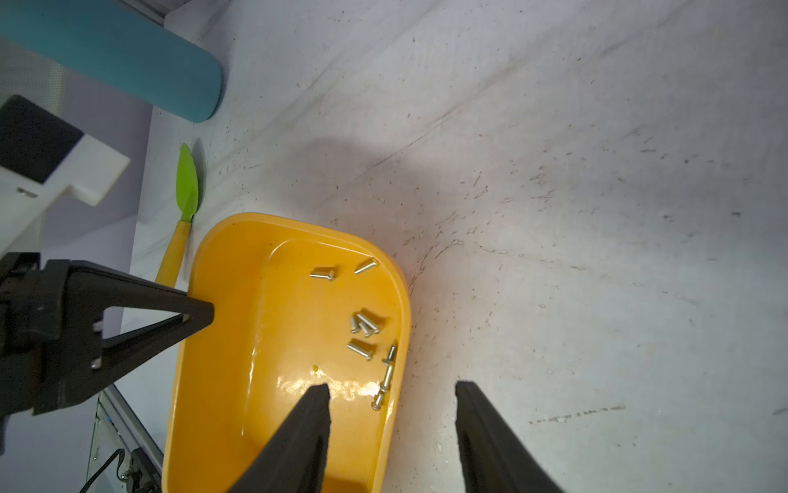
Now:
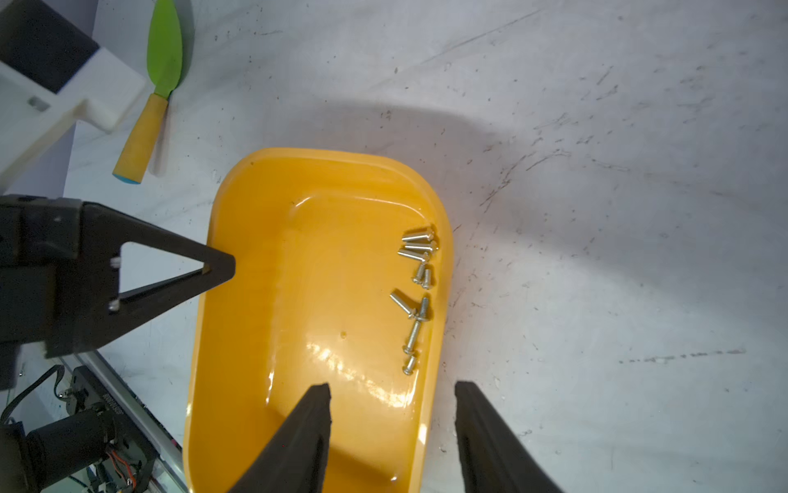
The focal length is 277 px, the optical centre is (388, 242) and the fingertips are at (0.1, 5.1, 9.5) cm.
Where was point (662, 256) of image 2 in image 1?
[545, 324]
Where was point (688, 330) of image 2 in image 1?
[577, 389]
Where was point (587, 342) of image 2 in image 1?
[502, 405]
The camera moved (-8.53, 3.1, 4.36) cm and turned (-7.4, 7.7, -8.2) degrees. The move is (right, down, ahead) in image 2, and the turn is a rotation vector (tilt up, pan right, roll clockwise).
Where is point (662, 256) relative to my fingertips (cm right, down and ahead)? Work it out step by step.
In image 1: (545, 324)
Lens distortion: small
With the camera's turn undone = (545, 324) rotated by (7.4, -7.7, 8.2) degrees = (486, 300)
Shift in x = 486 − 662 = -176 px
Pixels from centre = 486 − 388 = 98 px
Depth = (focal length × move right − pixels from centre × move ahead) / shift = (277 × (-8.53) − 98 × 4.36) / (-176) = (-2362.81 − 427.28) / (-176) = -2790.09 / (-176) = 15.9 cm
Right of the camera = (x − centre x) × depth / focal length = (662 − 388) × 15.9 / 277 = 15.7 cm
Down from the camera = (y − centre y) × depth / focal length = (256 − 242) × 15.9 / 277 = 0.8 cm
Offset = (right, down, depth) − fingertips = (15.7, 0.8, 15.9) − (0.1, 5.1, 9.5) = (15.6, -4.3, 6.4) cm
Between the fingers? no
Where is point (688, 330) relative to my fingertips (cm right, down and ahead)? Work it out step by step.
In image 1: (577, 389)
Lens distortion: small
With the camera's turn undone = (577, 389) rotated by (7.4, -7.7, 8.2) degrees = (501, 357)
Shift in x = 501 − 688 = -187 px
Pixels from centre = 501 − 388 = 113 px
Depth = (focal length × move right − pixels from centre × move ahead) / shift = (277 × (-8.53) − 113 × 4.36) / (-187) = (-2362.81 − 492.68) / (-187) = -2855.49 / (-187) = 15.3 cm
Right of the camera ≈ 16.6 cm
Down from the camera ≈ 4.5 cm
Offset = (right, down, depth) − fingertips = (16.6, 4.5, 15.3) − (0.1, 5.1, 9.5) = (16.5, -0.6, 5.8) cm
Between the fingers? no
